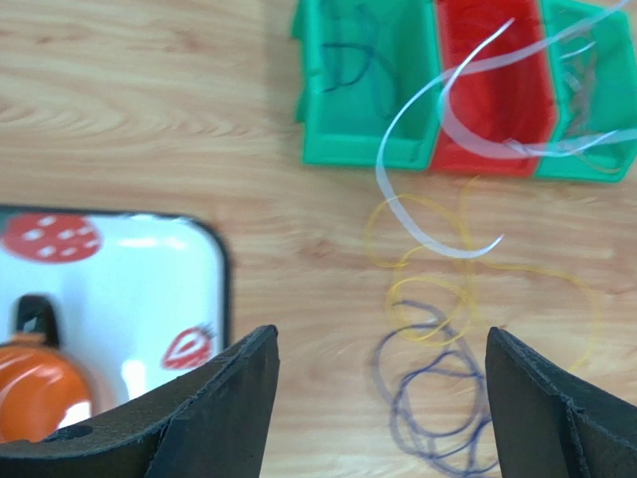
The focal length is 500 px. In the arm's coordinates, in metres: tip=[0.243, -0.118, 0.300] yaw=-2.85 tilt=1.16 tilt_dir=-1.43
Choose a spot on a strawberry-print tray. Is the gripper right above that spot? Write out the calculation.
Strawberry-print tray: at (128, 270)
Where the gripper would land: (268, 383)
Gap right in the picture ≈ -0.117 m
Gap up in the picture ≈ 0.084 m
Picture right, in the arm's axes = (cos(yaw), sin(yaw)) = (cos(-2.85), sin(-2.85)) = (-0.958, -0.287)
Picture up, in the arm's axes = (-sin(yaw), cos(yaw)) = (0.287, -0.958)
Move = gap right × picture right + gap up × picture up = -0.117 × (-0.958, -0.287) + 0.084 × (0.287, -0.958) = (0.136, -0.047) m
Target = tip + move = (0.243, -0.118) + (0.136, -0.047) = (0.379, -0.165) m
Distance to move = √(0.136² + (-0.047)²) = 0.144 m
Lined up (within 0.02 m)? 0.144 ≥ 0.02, so no
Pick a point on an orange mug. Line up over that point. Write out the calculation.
Orange mug: at (15, 390)
Where the gripper would land: (268, 383)
Gap right in the picture ≈ -0.176 m
Gap up in the picture ≈ -0.011 m
Picture right, in the arm's axes = (cos(yaw), sin(yaw)) = (cos(-2.85), sin(-2.85)) = (-0.958, -0.287)
Picture up, in the arm's axes = (-sin(yaw), cos(yaw)) = (0.287, -0.958)
Move = gap right × picture right + gap up × picture up = -0.176 × (-0.958, -0.287) + (-0.011) × (0.287, -0.958) = (0.165, 0.061) m
Target = tip + move = (0.243, -0.118) + (0.165, 0.061) = (0.408, -0.057) m
Distance to move = √(0.165² + 0.061²) = 0.176 m
Lined up before the move (within 0.02 m)? 0.176 ≥ 0.02, so no
